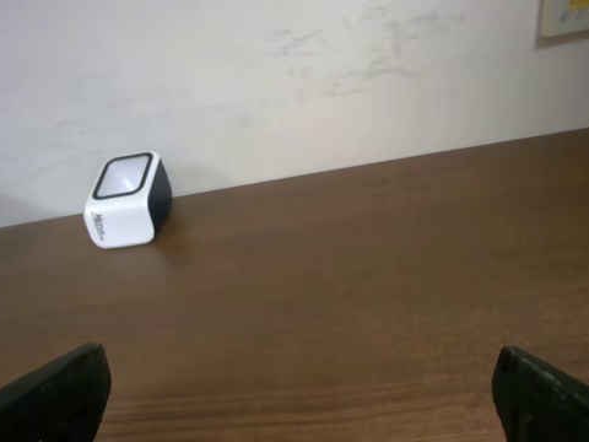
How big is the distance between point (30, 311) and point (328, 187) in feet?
1.30

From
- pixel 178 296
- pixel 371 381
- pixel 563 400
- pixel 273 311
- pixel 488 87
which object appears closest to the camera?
pixel 563 400

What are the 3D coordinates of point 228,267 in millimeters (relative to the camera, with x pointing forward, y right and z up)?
(444, -73, -51)

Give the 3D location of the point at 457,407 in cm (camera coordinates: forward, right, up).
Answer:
(25.4, 10.5, -12.0)

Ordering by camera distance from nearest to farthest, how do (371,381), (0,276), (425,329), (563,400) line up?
(563,400), (371,381), (425,329), (0,276)

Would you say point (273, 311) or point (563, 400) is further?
point (273, 311)

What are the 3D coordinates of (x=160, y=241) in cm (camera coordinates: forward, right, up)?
(52.7, -17.7, -2.7)

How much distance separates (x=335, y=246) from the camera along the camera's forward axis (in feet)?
1.45

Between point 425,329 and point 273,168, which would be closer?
point 425,329

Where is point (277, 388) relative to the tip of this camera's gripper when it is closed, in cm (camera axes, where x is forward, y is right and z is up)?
(19.7, -1.3, -8.8)

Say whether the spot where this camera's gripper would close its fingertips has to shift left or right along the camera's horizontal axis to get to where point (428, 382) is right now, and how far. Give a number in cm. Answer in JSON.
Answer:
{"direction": "right", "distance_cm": 9.2}

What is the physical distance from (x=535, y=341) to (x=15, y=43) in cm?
69.7

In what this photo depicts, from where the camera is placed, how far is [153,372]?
1.077ft

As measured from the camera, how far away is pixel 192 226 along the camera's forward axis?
55.0 centimetres

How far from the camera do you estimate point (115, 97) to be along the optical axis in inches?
22.78

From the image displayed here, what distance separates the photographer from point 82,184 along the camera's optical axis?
649 mm

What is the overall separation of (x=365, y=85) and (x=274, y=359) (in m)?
0.41

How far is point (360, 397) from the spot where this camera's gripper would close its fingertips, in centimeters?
20.3

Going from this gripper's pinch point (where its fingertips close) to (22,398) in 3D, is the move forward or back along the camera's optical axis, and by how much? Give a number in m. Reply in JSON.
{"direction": "back", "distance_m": 0.027}

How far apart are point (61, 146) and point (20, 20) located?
0.577 feet

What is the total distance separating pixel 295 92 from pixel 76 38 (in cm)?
30.5

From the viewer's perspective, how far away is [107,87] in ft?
1.88

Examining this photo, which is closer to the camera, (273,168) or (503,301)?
(503,301)

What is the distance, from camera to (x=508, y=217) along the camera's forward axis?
1.408ft

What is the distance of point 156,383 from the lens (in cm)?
31.9

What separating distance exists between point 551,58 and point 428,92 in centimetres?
17.3

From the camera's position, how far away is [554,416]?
72mm
